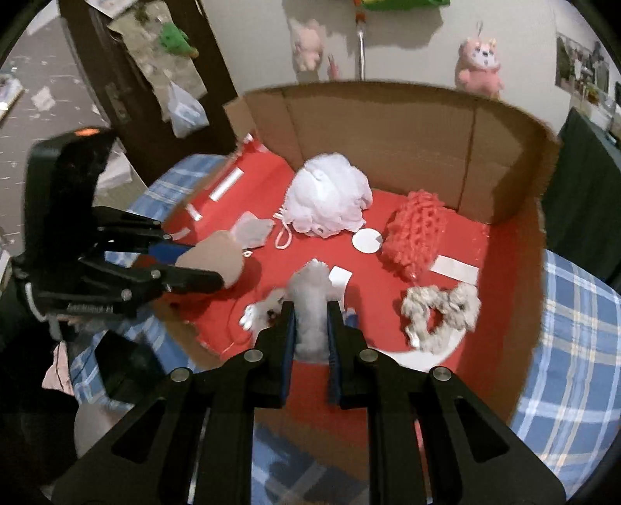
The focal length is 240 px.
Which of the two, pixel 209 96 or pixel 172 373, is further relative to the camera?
pixel 209 96

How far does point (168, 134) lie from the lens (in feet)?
3.433

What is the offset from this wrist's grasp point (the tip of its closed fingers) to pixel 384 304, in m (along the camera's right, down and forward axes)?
(0.064, 0.012, 0.068)

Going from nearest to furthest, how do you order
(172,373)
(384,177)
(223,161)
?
(172,373)
(384,177)
(223,161)

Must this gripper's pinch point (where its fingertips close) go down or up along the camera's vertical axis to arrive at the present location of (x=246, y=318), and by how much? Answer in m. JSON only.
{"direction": "down", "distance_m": 0.025}

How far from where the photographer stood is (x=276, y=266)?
0.816 ft

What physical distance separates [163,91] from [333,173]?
4.143ft

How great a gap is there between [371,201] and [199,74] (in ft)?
4.711

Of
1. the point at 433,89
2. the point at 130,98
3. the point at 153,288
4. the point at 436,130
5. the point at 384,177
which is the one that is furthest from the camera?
the point at 130,98

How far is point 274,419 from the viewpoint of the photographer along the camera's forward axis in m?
0.132

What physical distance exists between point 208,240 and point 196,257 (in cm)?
1.5

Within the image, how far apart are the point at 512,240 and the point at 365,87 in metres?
0.206

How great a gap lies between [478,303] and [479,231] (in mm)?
100

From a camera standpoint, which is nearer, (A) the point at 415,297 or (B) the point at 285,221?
(A) the point at 415,297

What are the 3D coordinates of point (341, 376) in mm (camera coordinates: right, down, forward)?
(11, 43, 71)

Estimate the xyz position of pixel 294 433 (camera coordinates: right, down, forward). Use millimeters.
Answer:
(-10, 122, 122)

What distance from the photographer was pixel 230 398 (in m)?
0.057

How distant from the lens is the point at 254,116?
29.3 centimetres

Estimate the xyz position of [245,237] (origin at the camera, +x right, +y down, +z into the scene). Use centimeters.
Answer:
(-7.4, -1.2, 27.2)

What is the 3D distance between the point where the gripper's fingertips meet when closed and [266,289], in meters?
0.113

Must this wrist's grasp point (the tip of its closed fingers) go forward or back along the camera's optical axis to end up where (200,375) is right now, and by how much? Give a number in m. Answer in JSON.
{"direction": "back", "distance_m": 0.059}

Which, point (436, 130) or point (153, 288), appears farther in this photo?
point (436, 130)

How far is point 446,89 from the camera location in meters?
0.142

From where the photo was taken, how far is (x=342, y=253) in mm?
238

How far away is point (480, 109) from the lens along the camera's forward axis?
13.5cm

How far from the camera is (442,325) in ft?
0.521

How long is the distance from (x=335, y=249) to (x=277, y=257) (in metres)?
0.063
